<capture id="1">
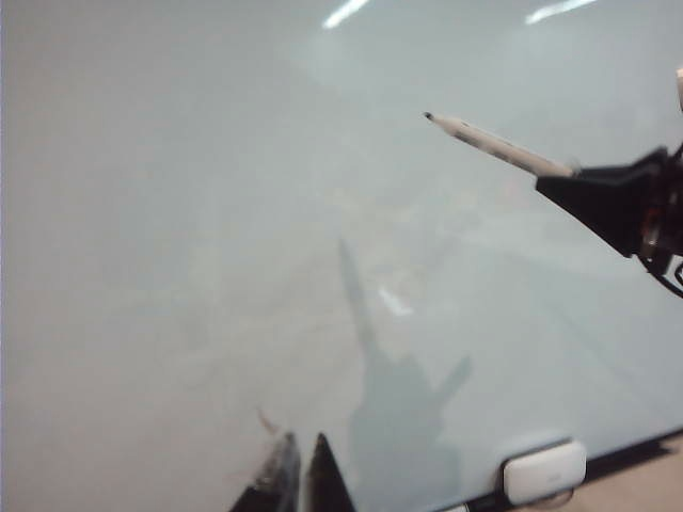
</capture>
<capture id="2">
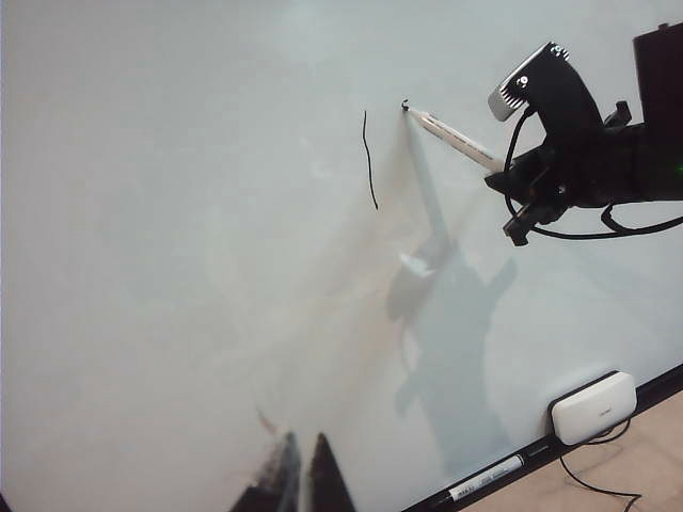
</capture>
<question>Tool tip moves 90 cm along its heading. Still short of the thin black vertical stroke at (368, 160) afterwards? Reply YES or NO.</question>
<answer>NO</answer>
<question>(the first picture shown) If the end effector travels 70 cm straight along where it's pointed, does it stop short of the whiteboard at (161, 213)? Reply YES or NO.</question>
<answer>NO</answer>
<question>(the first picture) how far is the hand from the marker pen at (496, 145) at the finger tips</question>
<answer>about 33.4 cm</answer>
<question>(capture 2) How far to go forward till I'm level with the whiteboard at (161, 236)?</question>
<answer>about 34.6 cm</answer>
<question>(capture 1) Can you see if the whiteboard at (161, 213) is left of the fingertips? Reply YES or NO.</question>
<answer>YES</answer>
